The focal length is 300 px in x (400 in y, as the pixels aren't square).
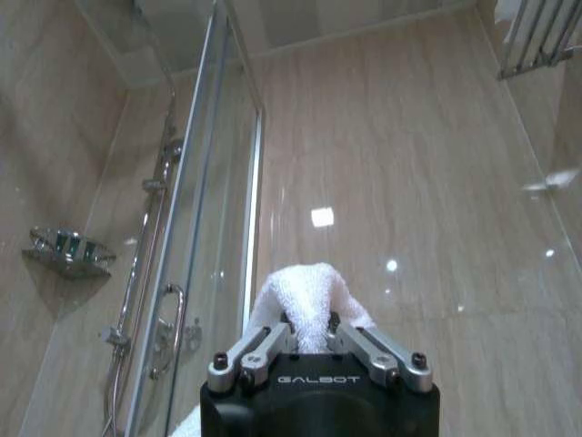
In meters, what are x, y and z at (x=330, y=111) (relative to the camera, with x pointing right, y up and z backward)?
(0.171, 0.392, -1.395)

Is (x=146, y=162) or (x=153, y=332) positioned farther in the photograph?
(x=146, y=162)

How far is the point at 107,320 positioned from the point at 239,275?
0.577 m

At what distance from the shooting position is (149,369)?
596 mm

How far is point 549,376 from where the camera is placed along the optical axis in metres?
0.827

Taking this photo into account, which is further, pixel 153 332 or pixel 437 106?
pixel 437 106

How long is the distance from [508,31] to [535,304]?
0.620 m

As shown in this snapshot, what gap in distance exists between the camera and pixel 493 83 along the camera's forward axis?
4.126ft

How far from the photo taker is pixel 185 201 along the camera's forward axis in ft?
2.513

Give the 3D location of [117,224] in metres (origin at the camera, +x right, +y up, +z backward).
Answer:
(-0.824, -0.008, -1.367)

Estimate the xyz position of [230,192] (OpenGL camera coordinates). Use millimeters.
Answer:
(-235, 82, -1085)

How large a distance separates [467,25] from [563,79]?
60.6cm

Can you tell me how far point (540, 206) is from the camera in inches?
39.98

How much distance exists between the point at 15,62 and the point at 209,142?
2.954 feet

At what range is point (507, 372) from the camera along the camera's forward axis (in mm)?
851

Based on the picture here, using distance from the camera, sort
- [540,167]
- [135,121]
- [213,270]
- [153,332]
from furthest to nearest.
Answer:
[135,121] > [540,167] > [213,270] > [153,332]

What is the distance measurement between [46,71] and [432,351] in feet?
5.722

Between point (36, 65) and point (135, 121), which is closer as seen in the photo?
point (36, 65)

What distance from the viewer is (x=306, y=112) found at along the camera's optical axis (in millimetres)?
1425

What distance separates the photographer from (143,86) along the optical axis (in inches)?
68.91

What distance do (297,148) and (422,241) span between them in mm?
611

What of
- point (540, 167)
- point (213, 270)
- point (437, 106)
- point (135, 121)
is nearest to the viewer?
point (213, 270)

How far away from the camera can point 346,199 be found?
3.893 feet
